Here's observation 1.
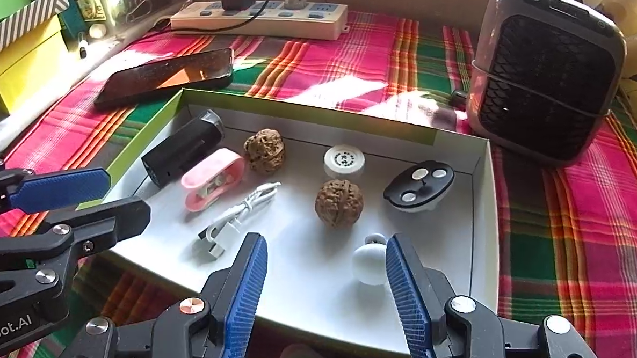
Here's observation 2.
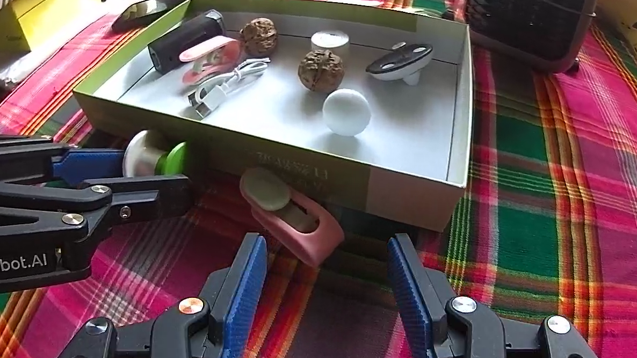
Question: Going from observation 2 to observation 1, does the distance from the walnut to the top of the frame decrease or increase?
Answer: increase

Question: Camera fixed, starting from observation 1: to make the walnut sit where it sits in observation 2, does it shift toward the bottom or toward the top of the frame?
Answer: toward the top

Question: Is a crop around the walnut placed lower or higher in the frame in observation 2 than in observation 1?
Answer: higher

